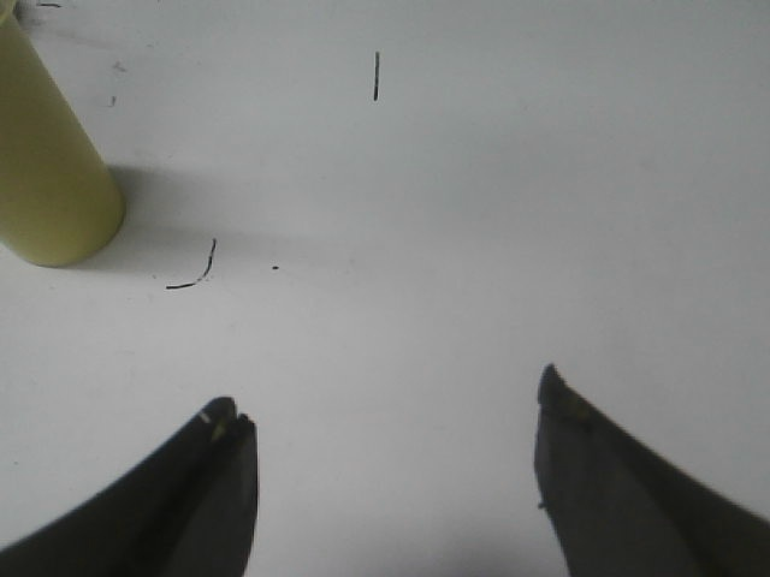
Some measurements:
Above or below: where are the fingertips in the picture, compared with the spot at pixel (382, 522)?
In the picture, the fingertips are above the spot at pixel (382, 522).
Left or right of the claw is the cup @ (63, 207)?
I'd say left.
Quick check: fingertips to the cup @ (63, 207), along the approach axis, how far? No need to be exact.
I'd say 0.17 metres.
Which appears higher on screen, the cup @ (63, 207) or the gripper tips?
The cup @ (63, 207) is higher in the photo.
